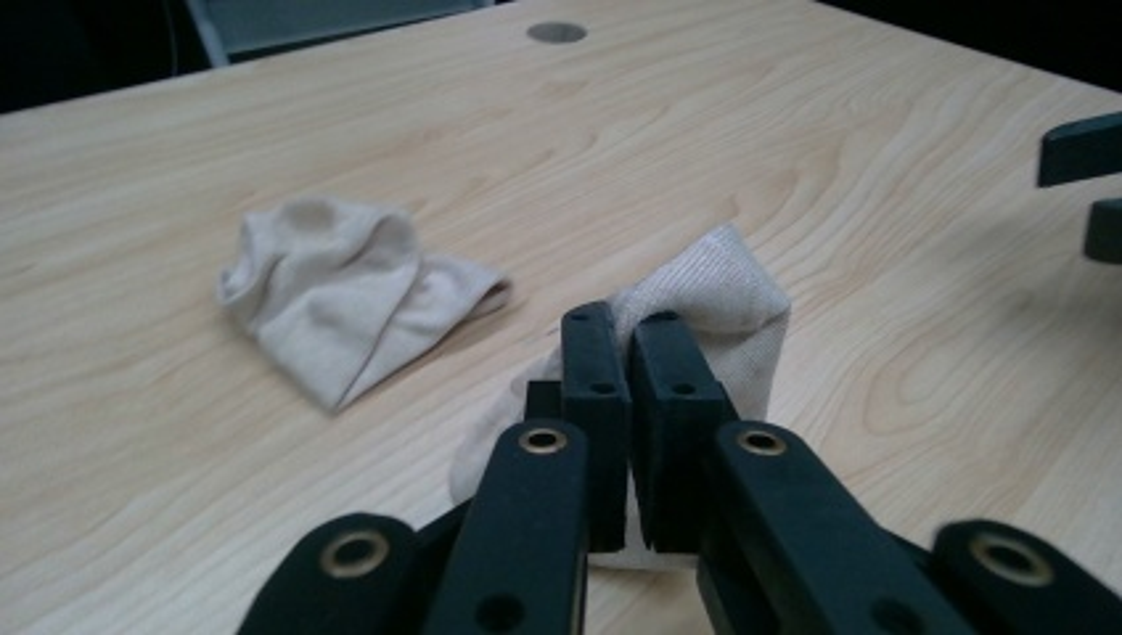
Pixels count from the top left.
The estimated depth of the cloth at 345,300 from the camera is 0.221 m.
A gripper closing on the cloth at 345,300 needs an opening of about 0.083 m.
